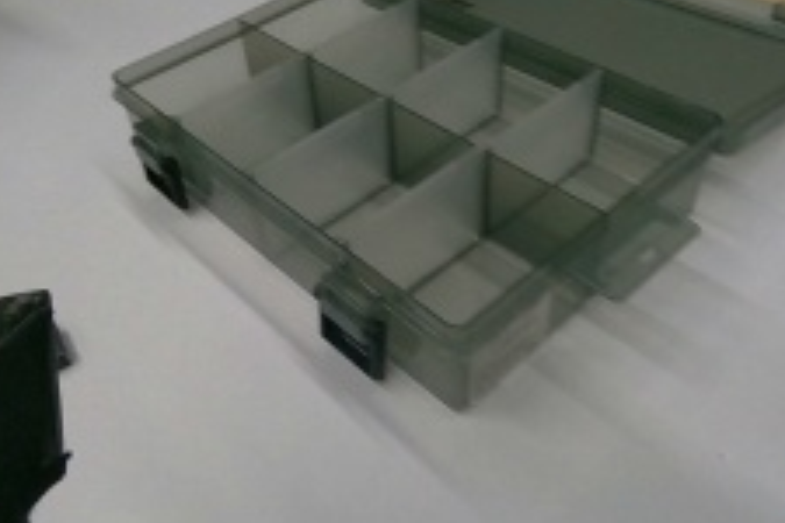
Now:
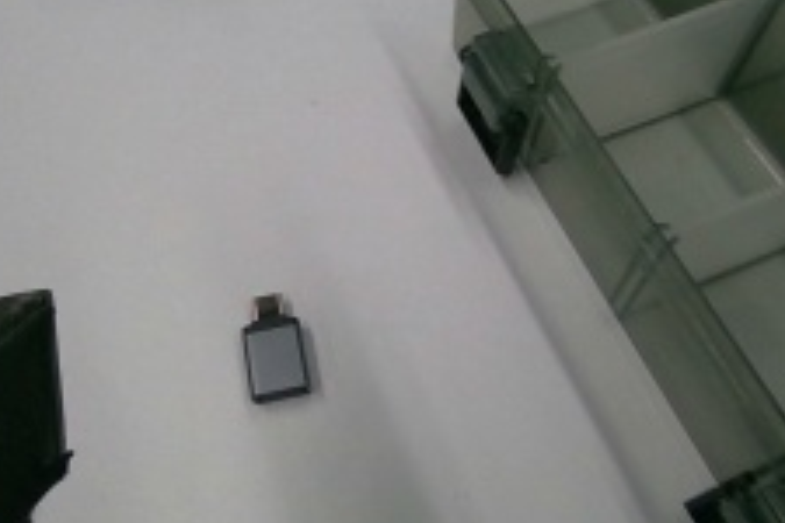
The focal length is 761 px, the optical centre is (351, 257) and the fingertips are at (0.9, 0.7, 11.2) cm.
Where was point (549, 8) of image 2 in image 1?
[188, 106]
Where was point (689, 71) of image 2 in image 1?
[284, 120]
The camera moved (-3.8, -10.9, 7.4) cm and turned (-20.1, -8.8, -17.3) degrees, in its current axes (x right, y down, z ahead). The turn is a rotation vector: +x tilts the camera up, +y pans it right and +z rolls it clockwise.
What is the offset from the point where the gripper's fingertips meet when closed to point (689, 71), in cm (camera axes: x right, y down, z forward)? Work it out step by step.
Match in image 1: (284, 120)
Lens distortion: small
With the camera's turn undone = (284, 120) rotated by (20.1, 8.8, 17.3) degrees = (494, -182)
Shift in y = -182 - 71 = -253 px
Pixels from centre = -182 - 257 = -439 px
Depth = (focal length · move down - pixels from centre · move ahead) / shift = (761 · (-10.9) - (-439) · 7.4) / (-253) = (-8294.9 - (-3248.6)) / (-253) = -5046.3 / (-253) = 19.9 cm
Right of the camera = (x - centre x) · depth / focal length = (689 - 351) · 19.9 / 761 = 8.8 cm
Down from the camera = (y - centre y) · depth / focal length = (71 - 257) · 19.9 / 761 = -4.9 cm
Offset = (right, down, depth) - fingertips = (8.8, -4.9, 19.9) - (0.9, 0.7, 11.2) = (7.9, -5.6, 8.7) cm
Between the fingers? no
